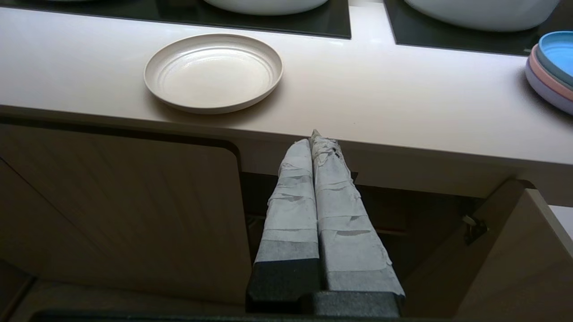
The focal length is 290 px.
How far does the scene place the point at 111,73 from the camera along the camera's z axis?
42.9cm

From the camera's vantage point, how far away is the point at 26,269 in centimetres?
98.0

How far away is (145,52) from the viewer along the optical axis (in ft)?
1.548

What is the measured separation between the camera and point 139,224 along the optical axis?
0.600 metres

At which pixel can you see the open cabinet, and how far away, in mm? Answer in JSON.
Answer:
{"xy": [403, 215], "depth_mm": 793}

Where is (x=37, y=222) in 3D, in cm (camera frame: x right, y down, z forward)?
(-57.4, 13.7, 64.4)

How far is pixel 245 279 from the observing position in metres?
0.806

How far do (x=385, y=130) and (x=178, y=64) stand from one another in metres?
0.331

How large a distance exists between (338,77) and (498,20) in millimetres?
375

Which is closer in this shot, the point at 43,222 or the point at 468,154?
the point at 468,154

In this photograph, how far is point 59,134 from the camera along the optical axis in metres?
0.404

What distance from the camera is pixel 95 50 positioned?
1.538ft

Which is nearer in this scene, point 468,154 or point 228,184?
point 468,154

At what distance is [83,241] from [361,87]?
750 mm

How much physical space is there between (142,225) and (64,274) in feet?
2.147

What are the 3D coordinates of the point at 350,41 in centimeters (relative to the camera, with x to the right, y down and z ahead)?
(11.6, -22.6, 53.4)

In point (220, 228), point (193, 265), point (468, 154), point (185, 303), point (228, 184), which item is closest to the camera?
point (468, 154)

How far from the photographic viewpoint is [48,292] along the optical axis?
1.067 metres
